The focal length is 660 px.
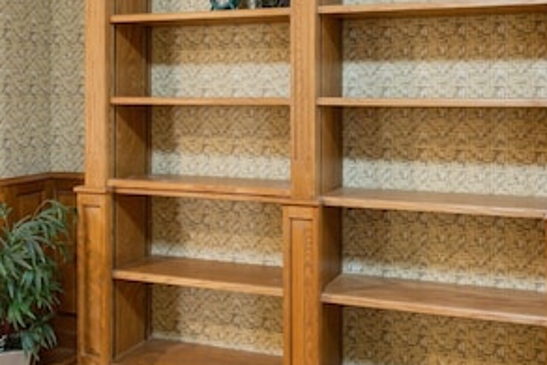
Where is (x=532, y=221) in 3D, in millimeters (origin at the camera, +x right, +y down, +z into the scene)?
(996, 151, 2482)

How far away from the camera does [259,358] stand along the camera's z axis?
9.93ft

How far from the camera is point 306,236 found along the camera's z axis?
251 cm

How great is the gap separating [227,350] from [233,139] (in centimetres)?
95

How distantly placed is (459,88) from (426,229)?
1.91 ft

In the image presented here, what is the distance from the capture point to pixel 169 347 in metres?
3.16

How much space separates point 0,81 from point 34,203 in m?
0.60

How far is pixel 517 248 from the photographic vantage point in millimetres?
2512

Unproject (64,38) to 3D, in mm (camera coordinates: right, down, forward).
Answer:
(-1027, -720, 3297)

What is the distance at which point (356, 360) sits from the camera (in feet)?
9.36

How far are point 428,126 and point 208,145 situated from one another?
1012mm

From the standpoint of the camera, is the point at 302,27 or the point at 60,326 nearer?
the point at 302,27

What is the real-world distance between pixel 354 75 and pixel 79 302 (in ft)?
4.97

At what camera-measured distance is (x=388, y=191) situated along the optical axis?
2.61 metres

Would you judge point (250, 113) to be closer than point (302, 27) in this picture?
No

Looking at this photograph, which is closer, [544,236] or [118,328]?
[544,236]

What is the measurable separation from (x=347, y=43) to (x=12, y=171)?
1.67 m

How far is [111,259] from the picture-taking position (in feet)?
9.61

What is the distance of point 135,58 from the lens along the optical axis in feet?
9.81

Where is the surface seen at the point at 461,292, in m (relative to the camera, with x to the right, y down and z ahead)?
(0.72, 0.42, 2.52)

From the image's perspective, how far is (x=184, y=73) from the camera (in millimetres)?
3034
